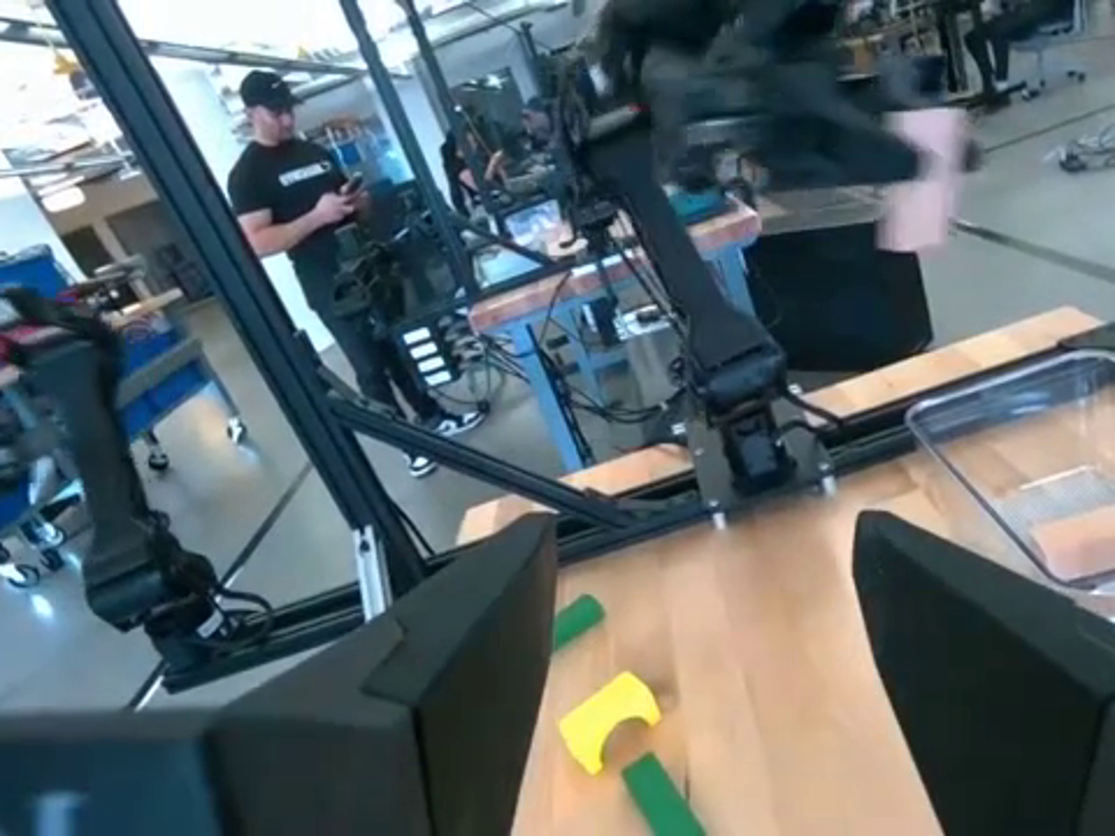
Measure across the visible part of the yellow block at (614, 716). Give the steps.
Physical size ~ 6.6 cm
Edges: (570, 753), (648, 688)
Size in pixels = sqrt((648 - 570)**2 + (753 - 688)**2) = 102 px
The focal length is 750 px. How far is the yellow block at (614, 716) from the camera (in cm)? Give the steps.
Depth = focal length * physical size / size in pixels = 750 * 6.6 / 102 = 48.5 cm
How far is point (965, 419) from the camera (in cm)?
60.4
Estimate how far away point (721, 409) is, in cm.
68.3
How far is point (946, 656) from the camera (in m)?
0.081
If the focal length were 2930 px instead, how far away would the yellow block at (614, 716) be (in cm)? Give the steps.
Depth = focal length * physical size / size in pixels = 2930 * 6.6 / 102 = 189.6 cm
